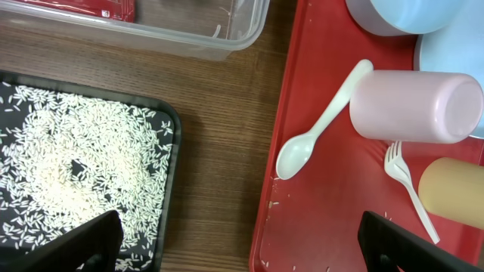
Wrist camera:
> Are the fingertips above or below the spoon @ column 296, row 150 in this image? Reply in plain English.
In the image, the fingertips are below the spoon @ column 296, row 150.
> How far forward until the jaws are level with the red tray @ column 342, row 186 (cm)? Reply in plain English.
Looking down the gripper's axis, the fingertips are behind the red tray @ column 342, row 186 by 15.8 centimeters.
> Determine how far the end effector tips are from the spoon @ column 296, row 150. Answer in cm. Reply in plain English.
The spoon @ column 296, row 150 is located 17.7 centimeters from the end effector's fingertips.
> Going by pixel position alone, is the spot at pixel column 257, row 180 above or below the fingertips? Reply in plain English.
In the image, the spot at pixel column 257, row 180 is above the fingertips.
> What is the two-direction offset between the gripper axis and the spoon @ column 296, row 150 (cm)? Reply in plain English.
To line the gripper up with the spoon @ column 296, row 150 in its own frame, it should move 5.8 centimeters right and 5.6 centimeters down.
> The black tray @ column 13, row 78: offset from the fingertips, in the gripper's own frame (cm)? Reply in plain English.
The TCP reaches the black tray @ column 13, row 78 after a tool-frame translation of 19.8 centimeters left, 2.4 centimeters up and 14.1 centimeters forward.
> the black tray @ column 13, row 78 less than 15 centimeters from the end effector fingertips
no
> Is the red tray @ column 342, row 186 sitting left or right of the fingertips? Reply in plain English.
To center on the red tray @ column 342, row 186, the arm must translate right.
